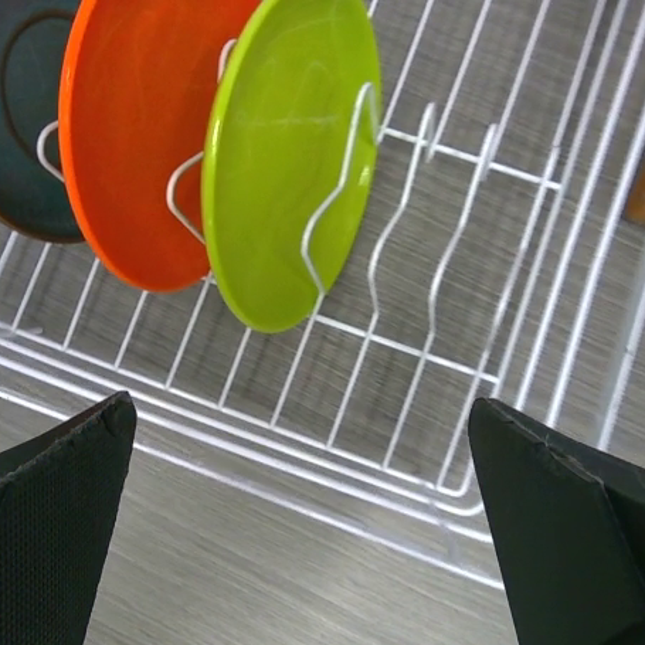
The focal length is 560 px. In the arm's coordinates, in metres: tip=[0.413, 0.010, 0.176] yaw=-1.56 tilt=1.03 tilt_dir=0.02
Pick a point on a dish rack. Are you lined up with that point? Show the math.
Dish rack: at (468, 294)
Spot straight below the gripper: (316, 420)
Error right in the image ≈ 0.086 m
Error up in the image ≈ 0.069 m
Image right, in the arm's axes = (cos(yaw), sin(yaw)) = (cos(-1.56), sin(-1.56)) = (0.011, -1.000)
Image up, in the arm's axes = (-sin(yaw), cos(yaw)) = (1.000, 0.011)
Move = error right × image right + error up × image up = 0.086 × (0.011, -1.000) + 0.069 × (1.000, 0.011) = (0.070, -0.085) m
Target = tip + move = (0.413, 0.010) + (0.070, -0.085) = (0.483, -0.075) m
Length of the move = √(0.070² + (-0.085)²) = 0.110 m
Lined up (within 0.02 m)? 0.110 ≥ 0.02, so no
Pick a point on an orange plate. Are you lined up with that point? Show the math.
Orange plate: at (141, 60)
Spot straight below the gripper: (316, 420)
Error right in the image ≈ -0.065 m
Error up in the image ≈ 0.135 m
Image right, in the arm's axes = (cos(yaw), sin(yaw)) = (cos(-1.56), sin(-1.56)) = (0.011, -1.000)
Image up, in the arm's axes = (-sin(yaw), cos(yaw)) = (1.000, 0.011)
Move = error right × image right + error up × image up = -0.065 × (0.011, -1.000) + 0.135 × (1.000, 0.011) = (0.134, 0.066) m
Target = tip + move = (0.413, 0.010) + (0.134, 0.066) = (0.547, 0.076) m
Length of the move = √(0.134² + 0.066²) = 0.149 m
Lined up (within 0.02 m)? 0.149 ≥ 0.02, so no
